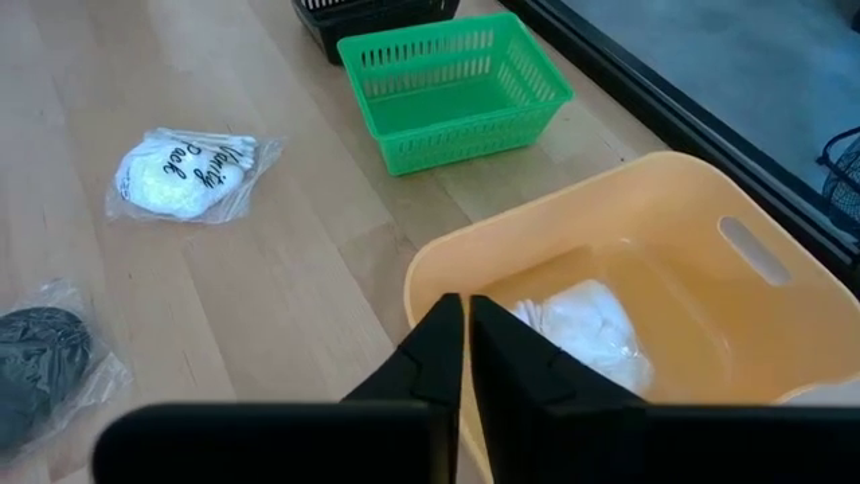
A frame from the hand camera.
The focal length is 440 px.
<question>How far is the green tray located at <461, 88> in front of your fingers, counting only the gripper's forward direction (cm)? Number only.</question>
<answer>32.5</answer>
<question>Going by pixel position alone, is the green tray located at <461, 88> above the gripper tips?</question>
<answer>yes</answer>
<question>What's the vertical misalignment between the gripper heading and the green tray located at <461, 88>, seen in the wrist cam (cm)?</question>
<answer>4.7 up</answer>
